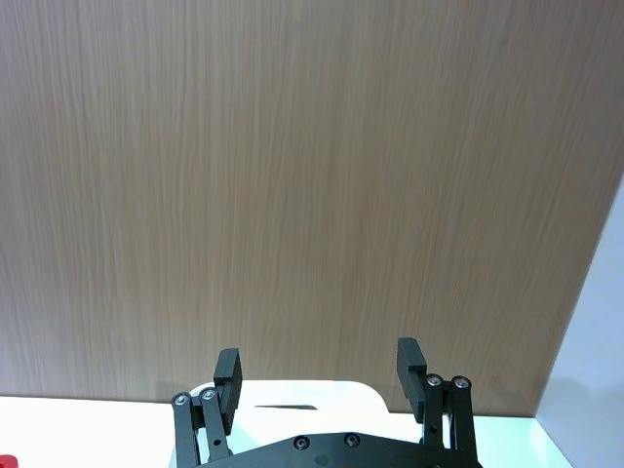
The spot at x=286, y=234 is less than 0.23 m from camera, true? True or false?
false
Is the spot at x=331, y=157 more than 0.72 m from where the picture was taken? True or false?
false
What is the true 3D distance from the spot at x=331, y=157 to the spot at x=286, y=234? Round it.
0.10 m
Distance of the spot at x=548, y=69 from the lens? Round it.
0.38 m
